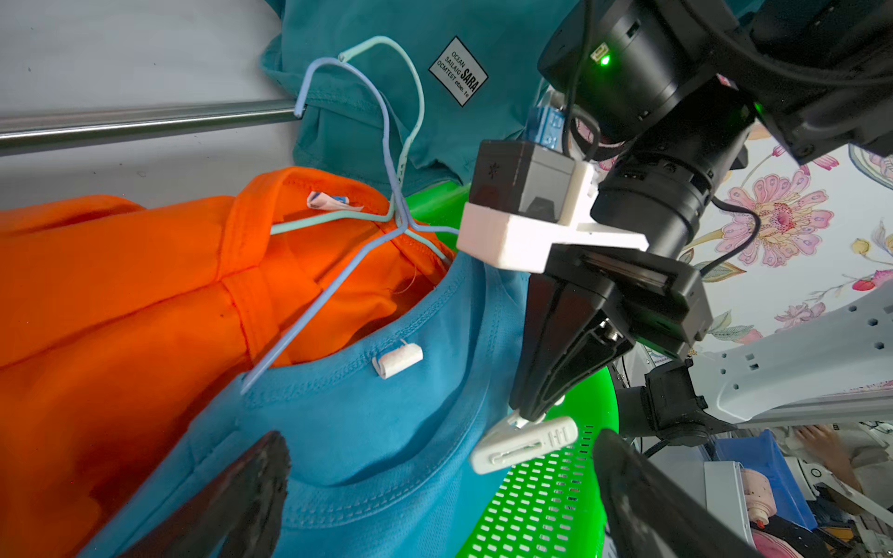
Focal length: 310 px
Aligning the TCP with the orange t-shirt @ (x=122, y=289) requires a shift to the left.
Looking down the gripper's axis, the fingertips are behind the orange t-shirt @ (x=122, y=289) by 0.6 inches.
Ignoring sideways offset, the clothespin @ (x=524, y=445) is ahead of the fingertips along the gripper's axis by 1.9 inches.
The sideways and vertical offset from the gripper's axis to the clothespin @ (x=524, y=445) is 1.7 inches right and 2.5 inches down.
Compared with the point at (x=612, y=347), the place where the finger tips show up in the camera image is lower.
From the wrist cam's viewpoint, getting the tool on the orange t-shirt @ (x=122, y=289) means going up.
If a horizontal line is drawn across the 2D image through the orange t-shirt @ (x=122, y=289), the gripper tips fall below it.
